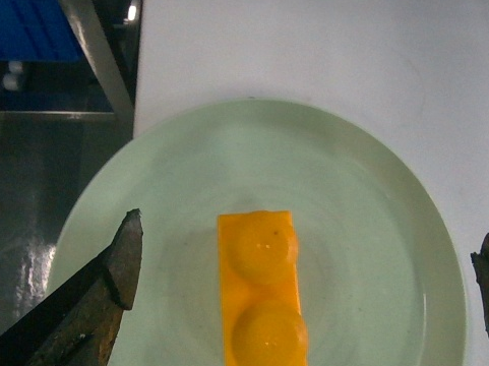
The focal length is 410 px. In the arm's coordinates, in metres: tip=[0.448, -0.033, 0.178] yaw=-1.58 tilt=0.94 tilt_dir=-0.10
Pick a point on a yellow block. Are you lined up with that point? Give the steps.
Yellow block: pixel (263, 325)
Going straight down, the gripper lands at: (283, 281)
Error right in the picture ≈ -0.007 m
Error up in the picture ≈ -0.014 m
Picture right, in the arm's axes = (cos(yaw), sin(yaw)) = (cos(-1.58), sin(-1.58)) = (-0.009, -1.000)
Picture up, in the arm's axes = (-sin(yaw), cos(yaw)) = (1.000, -0.009)
Move = error right * picture right + error up * picture up = -0.007 * (-0.009, -1.000) + (-0.014) * (1.000, -0.009) = (-0.014, 0.007) m
Goal = tip + move = (0.448, -0.033) + (-0.014, 0.007) = (0.434, -0.026) m
Length of the move = sqrt((-0.014)^2 + 0.007^2) = 0.016 m
Lined up (within 0.02 m)? 0.016 < 0.02, so yes
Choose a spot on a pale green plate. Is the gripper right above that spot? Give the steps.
Pale green plate: pixel (380, 285)
Going straight down, the gripper lands at: (283, 281)
Error right in the picture ≈ 0.055 m
Error up in the picture ≈ 0.005 m
Picture right, in the arm's axes = (cos(yaw), sin(yaw)) = (cos(-1.58), sin(-1.58)) = (-0.009, -1.000)
Picture up, in the arm's axes = (-sin(yaw), cos(yaw)) = (1.000, -0.009)
Move = error right * picture right + error up * picture up = 0.055 * (-0.009, -1.000) + 0.005 * (1.000, -0.009) = (0.005, -0.055) m
Goal = tip + move = (0.448, -0.033) + (0.005, -0.055) = (0.453, -0.088) m
Length of the move = sqrt(0.005^2 + (-0.055)^2) = 0.055 m
Lined up (within 0.02 m)? 0.055 >= 0.02, so no
